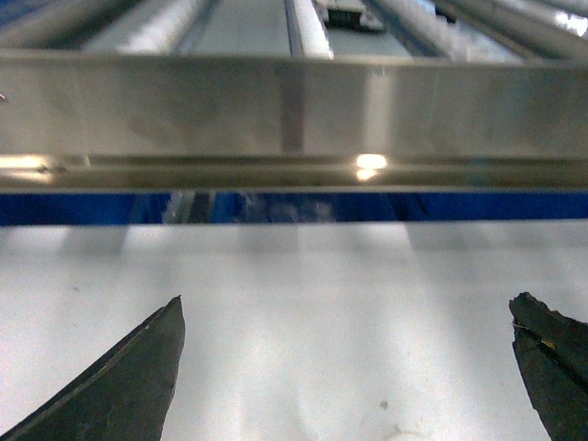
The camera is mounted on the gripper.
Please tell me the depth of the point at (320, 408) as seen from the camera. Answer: Approx. 268 mm
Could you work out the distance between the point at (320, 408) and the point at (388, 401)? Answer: Approx. 48 mm
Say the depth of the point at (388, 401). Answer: Approx. 272 mm
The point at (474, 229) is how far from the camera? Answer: Approx. 386 mm
